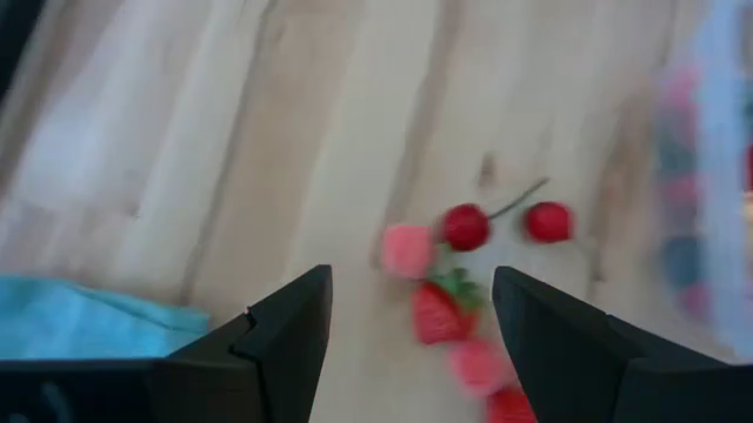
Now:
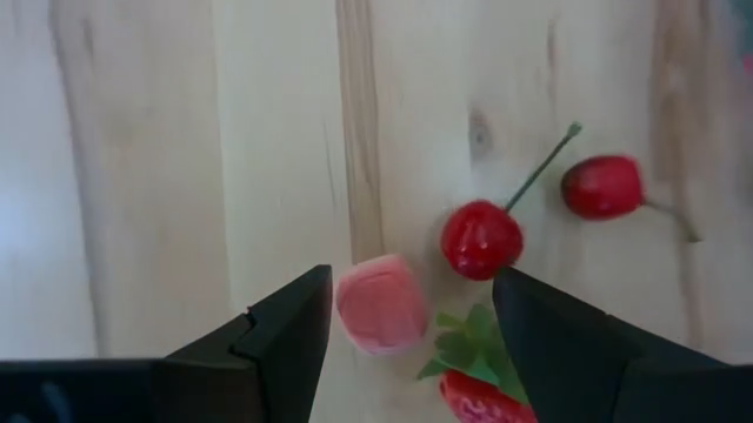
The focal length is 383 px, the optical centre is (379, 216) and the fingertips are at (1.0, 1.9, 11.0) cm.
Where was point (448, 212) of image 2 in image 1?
[452, 207]
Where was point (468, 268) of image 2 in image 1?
[454, 239]
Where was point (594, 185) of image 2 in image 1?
[542, 218]
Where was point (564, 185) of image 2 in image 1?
[525, 213]
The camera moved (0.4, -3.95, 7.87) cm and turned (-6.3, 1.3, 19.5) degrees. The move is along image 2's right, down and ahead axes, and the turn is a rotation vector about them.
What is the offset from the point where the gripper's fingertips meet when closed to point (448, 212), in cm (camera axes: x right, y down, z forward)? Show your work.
Same point in image 1: (452, 207)
Lens distortion: small
With the camera's turn undone = (452, 207) rotated by (6.3, -1.3, -19.5) degrees = (430, 143)
Parallax in y = 143 - 212 = -69 px
Pixels from centre = 143 - 216 = -73 px
Depth = (focal length * move down - pixels from centre * move ahead) / parallax = (383 * (-3.95) - (-73) * 7.87) / (-69) = (-1512.85 - (-574.51)) / (-69) = -938.34 / (-69) = 13.6 cm
Right of the camera = (x - centre x) * depth / focal length = (448 - 379) * 13.6 / 383 = 2.5 cm
Down from the camera = (y - centre y) * depth / focal length = (212 - 216) * 13.6 / 383 = -0.1 cm
From the fingertips = (right, down, depth) - fingertips = (2.5, -0.1, 13.6) - (1.0, 1.9, 11.0) = (1.5, -2.0, 2.6) cm
Between the fingers? no
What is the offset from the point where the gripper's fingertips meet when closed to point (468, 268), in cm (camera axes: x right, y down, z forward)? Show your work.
Same point in image 1: (454, 239)
Lens distortion: small
With the camera's turn undone = (454, 239) rotated by (6.3, -1.3, -19.5) degrees = (442, 173)
Parallax in y = 173 - 268 = -95 px
Pixels from centre = 173 - 216 = -43 px
Depth = (focal length * move down - pixels from centre * move ahead) / parallax = (383 * (-3.95) - (-43) * 7.87) / (-95) = (-1512.85 - (-338.41)) / (-95) = -1174.44 / (-95) = 12.4 cm
Right of the camera = (x - centre x) * depth / focal length = (468 - 379) * 12.4 / 383 = 2.9 cm
Down from the camera = (y - centre y) * depth / focal length = (268 - 216) * 12.4 / 383 = 1.7 cm
From the fingertips = (right, down, depth) - fingertips = (2.9, 1.7, 12.4) - (1.0, 1.9, 11.0) = (1.9, -0.2, 1.4) cm
Between the fingers? maybe
